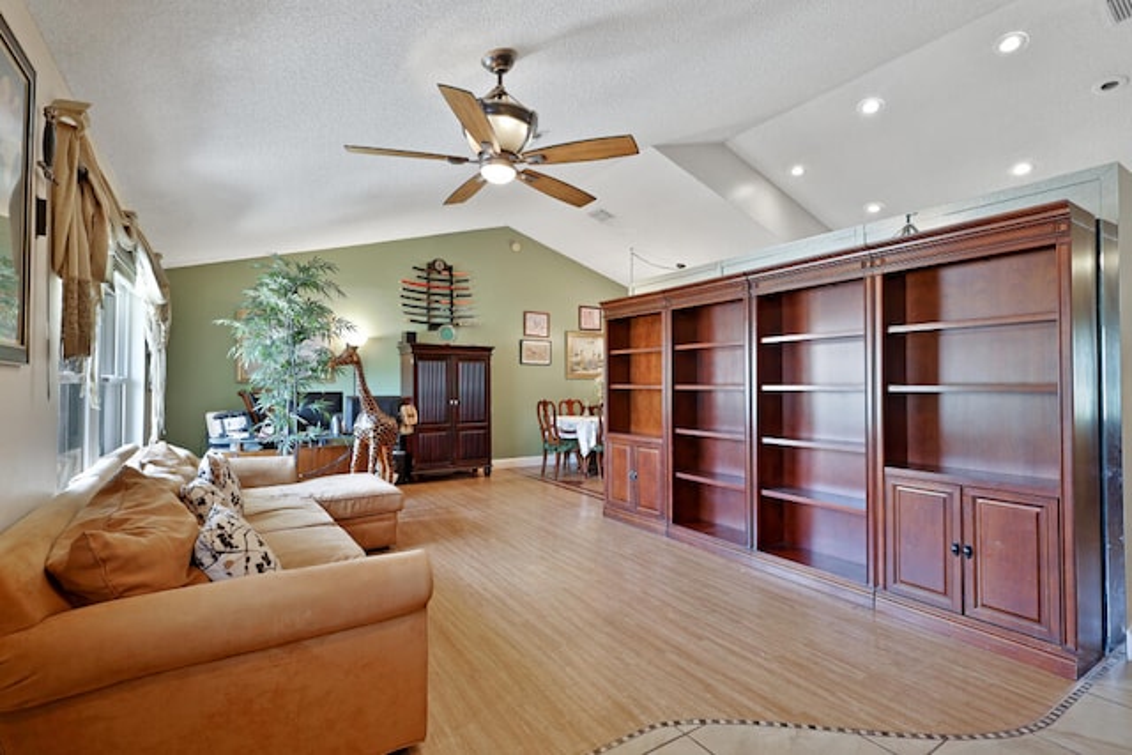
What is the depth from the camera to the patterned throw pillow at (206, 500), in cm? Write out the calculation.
Opposite edges: (182, 486), (206, 519)
Real size across the line of sight: about 18.0 cm
Apparent size = sqrt((206 - 182)^2 + (519 - 486)^2) = 41 px
Focal length: about 550 px
Depth = focal length * real size / apparent size = 550 * 18.0 / 41 = 241.5 cm
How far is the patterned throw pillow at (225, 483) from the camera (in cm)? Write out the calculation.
Opposite edges: (198, 466), (244, 504)
Real size across the line of sight: about 34.0 cm
Apparent size = sqrt((244 - 198)^2 + (504 - 466)^2) = 60 px
Depth = focal length * real size / apparent size = 550 * 34.0 / 60 = 311.7 cm
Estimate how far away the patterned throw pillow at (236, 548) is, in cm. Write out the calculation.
Opposite edges: (193, 560), (278, 560)
Real size across the line of sight: about 29.0 cm
Apparent size = 278 - 193 = 85 px
Depth = focal length * real size / apparent size = 550 * 29.0 / 85 = 187.6 cm
